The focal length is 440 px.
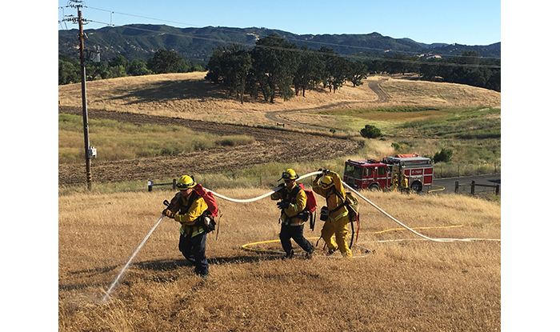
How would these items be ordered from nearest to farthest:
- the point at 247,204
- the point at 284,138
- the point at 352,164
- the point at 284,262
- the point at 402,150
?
the point at 284,262 → the point at 247,204 → the point at 352,164 → the point at 402,150 → the point at 284,138

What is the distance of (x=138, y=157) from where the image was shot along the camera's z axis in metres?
38.2

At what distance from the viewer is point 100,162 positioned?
115 ft

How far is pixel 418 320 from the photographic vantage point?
19.6 ft

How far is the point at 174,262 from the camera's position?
8961mm

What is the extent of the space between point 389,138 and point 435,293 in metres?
52.2

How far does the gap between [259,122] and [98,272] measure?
61943 millimetres

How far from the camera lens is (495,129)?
60688 mm

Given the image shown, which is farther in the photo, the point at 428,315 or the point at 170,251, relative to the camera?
the point at 170,251

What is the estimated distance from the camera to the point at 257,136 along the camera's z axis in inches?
2114

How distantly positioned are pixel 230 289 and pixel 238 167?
27.1m

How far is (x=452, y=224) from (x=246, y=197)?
868cm

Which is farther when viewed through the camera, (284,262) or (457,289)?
(284,262)

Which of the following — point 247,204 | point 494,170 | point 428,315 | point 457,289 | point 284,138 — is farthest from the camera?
point 284,138

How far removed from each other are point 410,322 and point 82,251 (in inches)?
298

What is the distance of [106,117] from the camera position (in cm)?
6175

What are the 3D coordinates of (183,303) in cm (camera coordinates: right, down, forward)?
(-143, 204, 648)

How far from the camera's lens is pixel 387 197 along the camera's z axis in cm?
2233

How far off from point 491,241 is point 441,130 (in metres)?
57.3

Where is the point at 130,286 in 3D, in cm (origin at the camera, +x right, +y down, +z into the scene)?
(-249, 200, 725)

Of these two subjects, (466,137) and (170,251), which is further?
(466,137)

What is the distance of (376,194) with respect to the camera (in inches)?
899

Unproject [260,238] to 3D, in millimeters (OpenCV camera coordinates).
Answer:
(-508, 1889, 11352)
